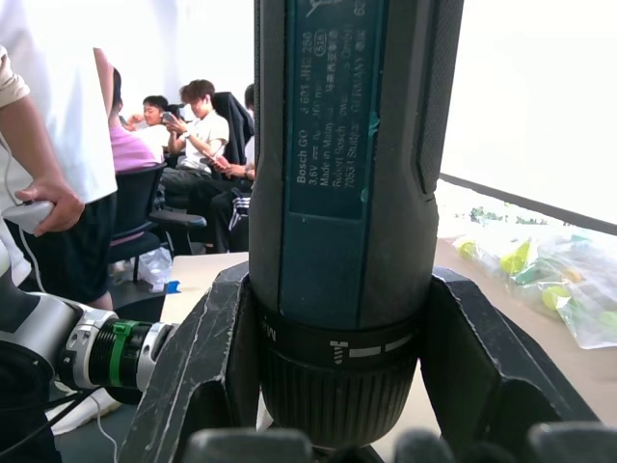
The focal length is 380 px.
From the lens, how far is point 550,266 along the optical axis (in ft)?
1.817

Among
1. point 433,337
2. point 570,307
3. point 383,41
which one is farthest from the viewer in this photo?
point 570,307

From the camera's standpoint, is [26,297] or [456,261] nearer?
[26,297]

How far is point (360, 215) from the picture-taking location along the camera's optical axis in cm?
6.3

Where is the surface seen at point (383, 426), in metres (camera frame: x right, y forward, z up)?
(0.017, 0.086, -0.046)

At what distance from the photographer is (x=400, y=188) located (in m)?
0.063

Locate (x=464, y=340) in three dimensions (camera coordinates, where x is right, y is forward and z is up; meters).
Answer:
(0.027, 0.065, -0.020)

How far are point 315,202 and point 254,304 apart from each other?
28 millimetres

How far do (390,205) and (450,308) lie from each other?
0.024 meters

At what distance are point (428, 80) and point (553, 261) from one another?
620 millimetres

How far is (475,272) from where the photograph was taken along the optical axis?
61.5 centimetres

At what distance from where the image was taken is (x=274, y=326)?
0.076m

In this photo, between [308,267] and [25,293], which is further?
[25,293]

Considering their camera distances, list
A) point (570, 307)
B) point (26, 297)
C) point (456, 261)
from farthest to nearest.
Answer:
point (456, 261) > point (570, 307) > point (26, 297)

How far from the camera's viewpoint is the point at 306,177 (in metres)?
0.064

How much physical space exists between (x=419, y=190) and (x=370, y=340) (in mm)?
29

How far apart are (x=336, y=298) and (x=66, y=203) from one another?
89.7 centimetres

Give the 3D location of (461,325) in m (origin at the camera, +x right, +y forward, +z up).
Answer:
(0.027, 0.066, -0.017)

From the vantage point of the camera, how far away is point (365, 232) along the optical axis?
64 mm

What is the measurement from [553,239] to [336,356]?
2.210ft

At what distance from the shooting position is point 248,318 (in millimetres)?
72

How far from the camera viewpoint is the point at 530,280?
0.525 metres
